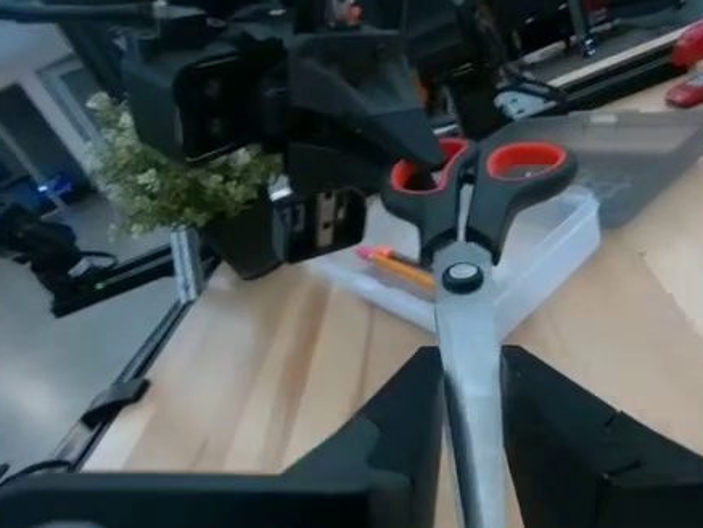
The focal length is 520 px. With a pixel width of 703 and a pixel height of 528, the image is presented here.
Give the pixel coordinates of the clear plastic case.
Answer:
(520, 256)

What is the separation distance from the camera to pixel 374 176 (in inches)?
9.25

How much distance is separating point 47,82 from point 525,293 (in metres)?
6.173

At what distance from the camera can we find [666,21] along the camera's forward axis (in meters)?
2.822

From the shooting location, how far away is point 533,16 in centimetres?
365.8

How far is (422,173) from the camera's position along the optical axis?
0.677 ft

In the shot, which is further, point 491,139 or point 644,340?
point 491,139

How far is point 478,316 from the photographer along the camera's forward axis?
0.117 m

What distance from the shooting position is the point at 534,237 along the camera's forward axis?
0.368 m

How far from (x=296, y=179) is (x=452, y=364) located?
17.2cm

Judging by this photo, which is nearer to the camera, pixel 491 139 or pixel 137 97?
pixel 137 97

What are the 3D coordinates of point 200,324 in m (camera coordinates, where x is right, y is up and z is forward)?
(-0.146, -0.060, 0.531)

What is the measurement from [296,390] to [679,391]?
0.763 feet

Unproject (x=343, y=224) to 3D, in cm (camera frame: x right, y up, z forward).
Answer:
(-0.4, 2.3, 30.7)

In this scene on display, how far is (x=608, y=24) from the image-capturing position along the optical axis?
339.3cm

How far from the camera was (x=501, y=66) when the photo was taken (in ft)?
1.895

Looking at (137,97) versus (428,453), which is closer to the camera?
(428,453)

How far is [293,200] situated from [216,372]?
202 millimetres
